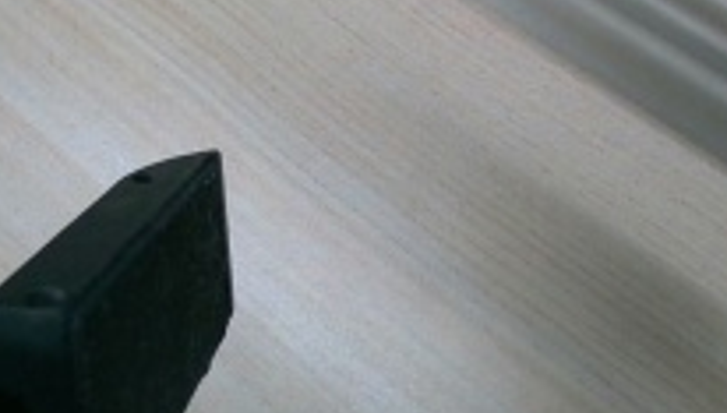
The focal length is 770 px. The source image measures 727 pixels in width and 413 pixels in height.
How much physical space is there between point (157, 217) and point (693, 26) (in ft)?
0.363

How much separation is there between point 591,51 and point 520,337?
5.8cm

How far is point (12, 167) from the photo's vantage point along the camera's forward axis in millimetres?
188

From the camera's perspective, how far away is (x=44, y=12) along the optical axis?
0.622 feet

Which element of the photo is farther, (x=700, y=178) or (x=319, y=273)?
(x=319, y=273)

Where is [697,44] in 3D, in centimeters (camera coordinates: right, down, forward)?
(6.5, -3.1, 14.1)

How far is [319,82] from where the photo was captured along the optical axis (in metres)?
0.165

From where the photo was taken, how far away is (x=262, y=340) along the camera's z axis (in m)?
0.165

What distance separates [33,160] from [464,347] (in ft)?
0.357

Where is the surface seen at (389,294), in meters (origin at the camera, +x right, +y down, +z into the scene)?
(0.006, 0.018, 0.157)

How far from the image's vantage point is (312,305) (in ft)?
0.531

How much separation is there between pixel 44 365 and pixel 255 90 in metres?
0.111

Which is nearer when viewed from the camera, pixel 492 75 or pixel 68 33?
pixel 492 75

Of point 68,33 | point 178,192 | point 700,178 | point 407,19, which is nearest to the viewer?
point 178,192

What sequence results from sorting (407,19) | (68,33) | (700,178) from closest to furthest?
(700,178) < (407,19) < (68,33)

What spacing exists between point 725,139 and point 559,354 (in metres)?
0.052

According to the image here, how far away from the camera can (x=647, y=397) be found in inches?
5.49

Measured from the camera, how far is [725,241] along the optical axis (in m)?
0.137

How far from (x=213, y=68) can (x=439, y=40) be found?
5.2 centimetres

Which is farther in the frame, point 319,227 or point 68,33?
point 68,33

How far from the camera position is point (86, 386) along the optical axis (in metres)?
0.067

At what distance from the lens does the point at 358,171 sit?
16.1 cm

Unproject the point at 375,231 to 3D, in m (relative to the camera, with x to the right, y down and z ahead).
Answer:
(0.003, 0.005, 0.159)
